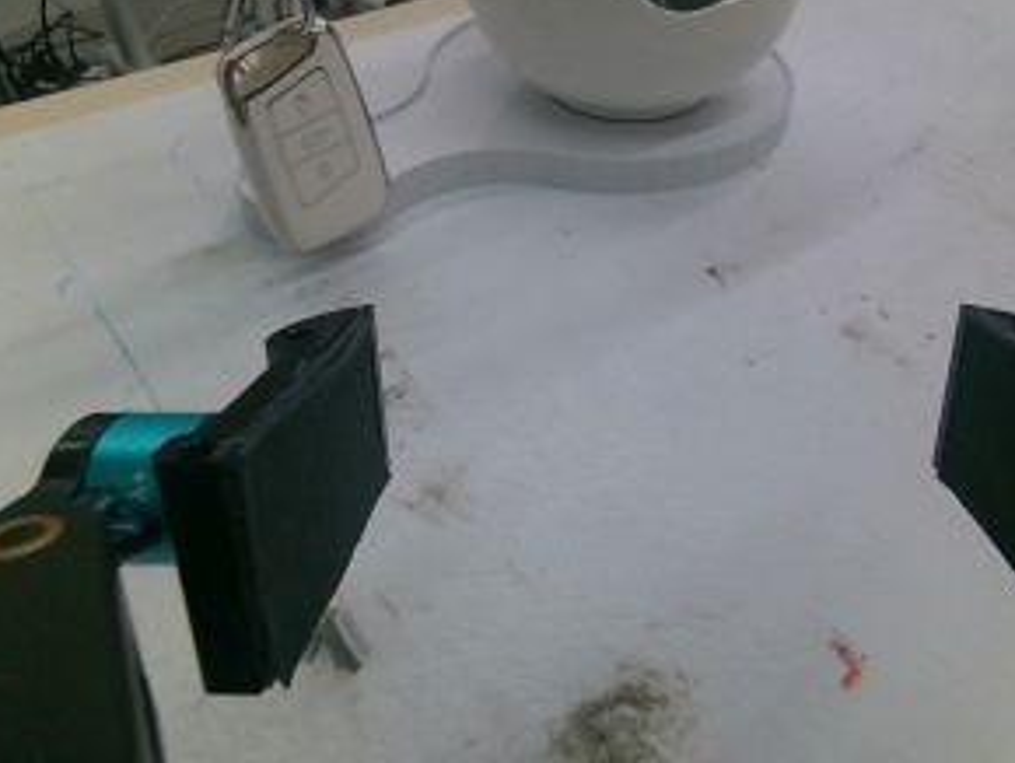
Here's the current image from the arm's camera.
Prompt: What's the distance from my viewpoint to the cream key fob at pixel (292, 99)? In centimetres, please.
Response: 22.7 centimetres

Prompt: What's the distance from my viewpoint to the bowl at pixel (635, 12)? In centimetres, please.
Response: 25.2 centimetres

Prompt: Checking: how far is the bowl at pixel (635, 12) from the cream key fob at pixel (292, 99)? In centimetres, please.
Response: 11.4 centimetres

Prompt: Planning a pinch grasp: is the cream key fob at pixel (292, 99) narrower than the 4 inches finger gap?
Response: Yes

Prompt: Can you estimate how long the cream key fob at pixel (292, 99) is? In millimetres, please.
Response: 65 millimetres

